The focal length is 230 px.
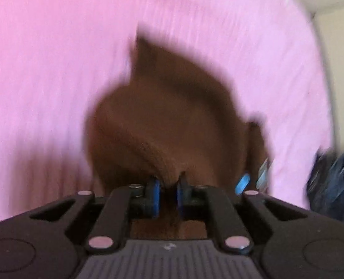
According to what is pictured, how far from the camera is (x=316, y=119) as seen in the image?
750 millimetres

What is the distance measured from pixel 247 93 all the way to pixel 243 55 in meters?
0.094

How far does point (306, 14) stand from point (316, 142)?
76.1 centimetres

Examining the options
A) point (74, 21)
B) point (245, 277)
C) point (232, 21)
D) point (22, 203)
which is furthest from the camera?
point (232, 21)

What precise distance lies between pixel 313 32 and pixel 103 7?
1.156 m

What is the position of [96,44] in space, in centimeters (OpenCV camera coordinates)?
(-10.4, -12.9, 28.7)

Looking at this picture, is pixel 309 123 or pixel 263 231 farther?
pixel 309 123

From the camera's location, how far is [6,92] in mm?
213

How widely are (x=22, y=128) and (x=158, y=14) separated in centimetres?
28.4

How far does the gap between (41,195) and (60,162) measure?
1.78 inches

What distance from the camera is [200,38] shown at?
412 millimetres

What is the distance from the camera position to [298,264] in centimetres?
5.0

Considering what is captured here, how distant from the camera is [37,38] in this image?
237 millimetres

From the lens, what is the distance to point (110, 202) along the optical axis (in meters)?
0.089

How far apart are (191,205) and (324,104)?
100.8 cm

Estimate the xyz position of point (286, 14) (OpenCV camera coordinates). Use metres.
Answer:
(0.463, -0.497, 0.753)

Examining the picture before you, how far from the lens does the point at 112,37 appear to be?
11.92 inches

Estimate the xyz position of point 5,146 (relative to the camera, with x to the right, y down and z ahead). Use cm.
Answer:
(-18.3, 1.1, 21.0)

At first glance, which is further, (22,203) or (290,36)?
(290,36)

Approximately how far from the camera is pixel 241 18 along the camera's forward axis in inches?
20.43

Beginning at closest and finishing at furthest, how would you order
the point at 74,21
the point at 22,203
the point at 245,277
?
the point at 245,277 → the point at 22,203 → the point at 74,21

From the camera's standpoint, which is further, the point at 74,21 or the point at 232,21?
the point at 232,21

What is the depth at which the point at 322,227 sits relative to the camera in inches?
2.47
